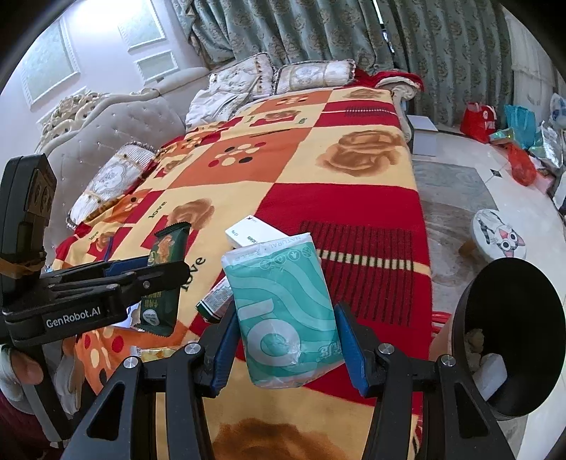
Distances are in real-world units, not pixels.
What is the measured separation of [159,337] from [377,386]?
253 millimetres

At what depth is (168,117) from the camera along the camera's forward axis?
128.8 cm

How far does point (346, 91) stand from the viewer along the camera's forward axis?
722 millimetres

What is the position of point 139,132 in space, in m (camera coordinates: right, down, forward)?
(-0.983, -0.805, 1.074)

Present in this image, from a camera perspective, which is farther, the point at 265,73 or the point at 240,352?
the point at 265,73

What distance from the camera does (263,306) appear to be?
10.4 cm

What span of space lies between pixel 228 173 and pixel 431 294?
1.393ft

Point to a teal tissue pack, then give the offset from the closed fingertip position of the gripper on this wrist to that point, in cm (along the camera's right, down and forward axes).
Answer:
(283,315), offset (-0.2, -0.6, -2.7)

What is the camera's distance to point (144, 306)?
14.9cm

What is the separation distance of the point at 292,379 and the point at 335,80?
1.648 meters

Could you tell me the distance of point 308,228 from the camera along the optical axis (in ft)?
0.892

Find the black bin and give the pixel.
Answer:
(509,340)

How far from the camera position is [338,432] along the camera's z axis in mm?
125

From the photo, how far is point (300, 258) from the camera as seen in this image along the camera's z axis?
0.365ft

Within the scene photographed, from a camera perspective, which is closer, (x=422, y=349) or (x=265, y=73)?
(x=422, y=349)

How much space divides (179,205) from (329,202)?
1.031 ft

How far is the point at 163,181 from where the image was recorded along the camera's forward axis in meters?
0.559

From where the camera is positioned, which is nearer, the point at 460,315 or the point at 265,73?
the point at 460,315

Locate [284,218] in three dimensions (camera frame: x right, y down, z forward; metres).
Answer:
(0.000, -0.045, 0.295)
